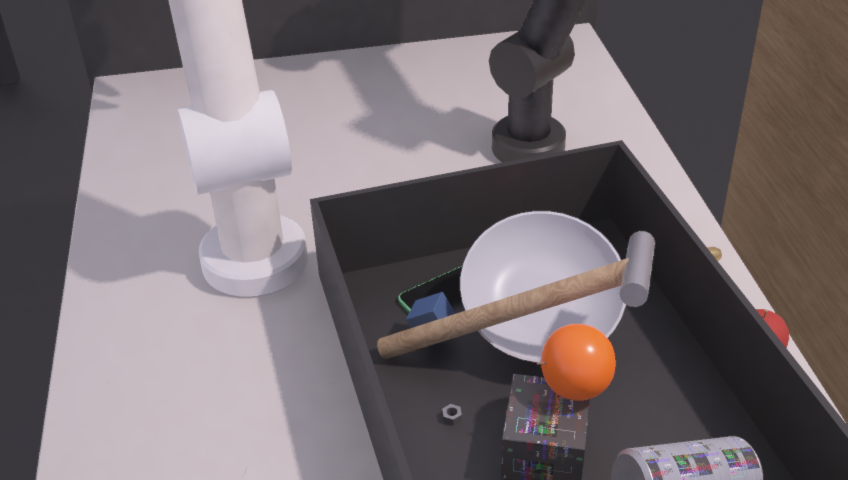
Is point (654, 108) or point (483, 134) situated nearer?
point (483, 134)

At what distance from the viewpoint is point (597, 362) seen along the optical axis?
1.007 meters

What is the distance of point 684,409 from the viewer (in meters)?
1.120

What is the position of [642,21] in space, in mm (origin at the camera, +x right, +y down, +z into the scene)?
(764, -764, 3656)

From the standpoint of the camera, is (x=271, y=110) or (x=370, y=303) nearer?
(x=271, y=110)

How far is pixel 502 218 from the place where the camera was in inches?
52.35

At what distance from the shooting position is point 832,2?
164.3 centimetres

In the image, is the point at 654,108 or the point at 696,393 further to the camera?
the point at 654,108

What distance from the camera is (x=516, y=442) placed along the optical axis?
1.017 metres

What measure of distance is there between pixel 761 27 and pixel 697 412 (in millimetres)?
1015

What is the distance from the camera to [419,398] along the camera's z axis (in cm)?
114.4

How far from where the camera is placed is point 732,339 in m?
1.113

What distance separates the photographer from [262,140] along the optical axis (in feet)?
3.864

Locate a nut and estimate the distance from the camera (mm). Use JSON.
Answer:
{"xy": [452, 410], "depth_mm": 1122}

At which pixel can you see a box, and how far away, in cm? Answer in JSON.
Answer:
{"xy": [542, 433], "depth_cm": 102.1}

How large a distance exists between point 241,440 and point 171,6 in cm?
47.9

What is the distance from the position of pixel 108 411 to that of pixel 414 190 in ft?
1.418

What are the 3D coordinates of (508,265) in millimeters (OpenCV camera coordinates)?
(98, 30, 1218)

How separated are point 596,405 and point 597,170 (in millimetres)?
333
